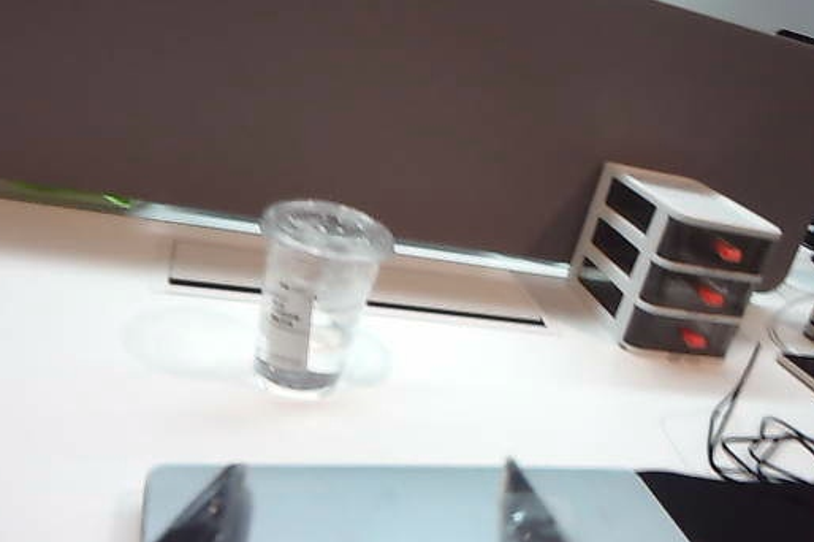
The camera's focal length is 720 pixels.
tool tip to the thin silver laptop @ <398, 519>, distance please -> About 33.6 centimeters straight-line.
